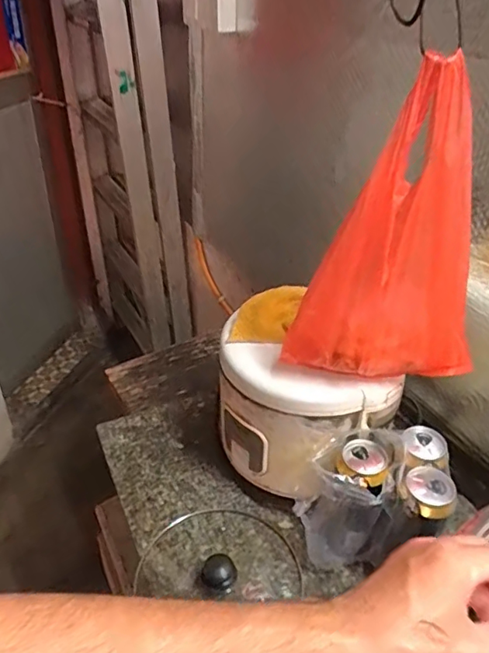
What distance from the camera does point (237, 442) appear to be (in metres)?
0.757

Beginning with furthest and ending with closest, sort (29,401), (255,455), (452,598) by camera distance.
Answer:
(29,401)
(255,455)
(452,598)

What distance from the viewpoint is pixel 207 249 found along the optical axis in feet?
5.769

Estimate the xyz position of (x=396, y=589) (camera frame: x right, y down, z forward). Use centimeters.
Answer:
(9.1, 15.8, 31.4)

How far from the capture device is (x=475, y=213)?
716 millimetres

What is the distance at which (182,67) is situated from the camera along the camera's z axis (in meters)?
1.570

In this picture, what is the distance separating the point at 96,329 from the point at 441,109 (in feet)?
6.923

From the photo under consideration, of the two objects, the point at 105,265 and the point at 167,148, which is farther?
the point at 105,265

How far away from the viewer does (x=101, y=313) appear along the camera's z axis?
2.392 m

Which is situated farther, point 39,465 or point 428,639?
point 39,465

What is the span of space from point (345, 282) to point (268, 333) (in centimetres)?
18.8

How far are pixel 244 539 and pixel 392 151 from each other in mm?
545

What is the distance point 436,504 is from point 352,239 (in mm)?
311

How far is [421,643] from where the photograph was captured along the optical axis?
11.68 inches

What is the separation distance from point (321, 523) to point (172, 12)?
142.4cm

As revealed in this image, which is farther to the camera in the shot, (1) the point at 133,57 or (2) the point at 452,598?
(1) the point at 133,57

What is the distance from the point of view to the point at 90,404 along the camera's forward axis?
2064mm

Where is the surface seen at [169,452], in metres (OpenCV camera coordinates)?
(-0.125, 0.210, 0.872)

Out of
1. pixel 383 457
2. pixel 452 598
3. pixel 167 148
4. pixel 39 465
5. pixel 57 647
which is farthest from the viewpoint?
pixel 39 465

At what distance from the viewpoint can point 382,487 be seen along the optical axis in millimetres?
621

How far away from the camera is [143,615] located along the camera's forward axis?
11.74 inches

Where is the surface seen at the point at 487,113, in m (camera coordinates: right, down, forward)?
(0.315, -0.275, 0.678)

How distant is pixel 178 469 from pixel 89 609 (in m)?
0.550
